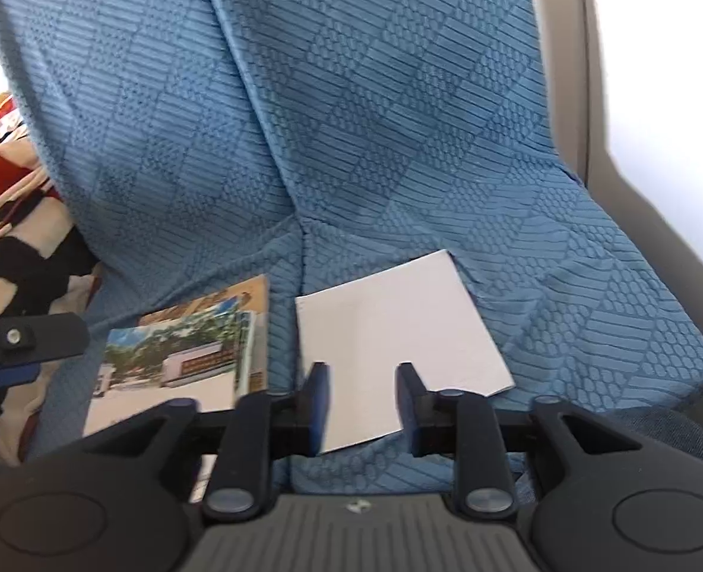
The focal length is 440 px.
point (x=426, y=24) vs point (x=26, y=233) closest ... Point (x=426, y=24).
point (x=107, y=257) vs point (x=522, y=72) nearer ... Point (x=522, y=72).
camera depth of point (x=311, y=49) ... 17.2 in.
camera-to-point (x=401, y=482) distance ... 11.8 in.
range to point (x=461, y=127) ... 20.0 in.
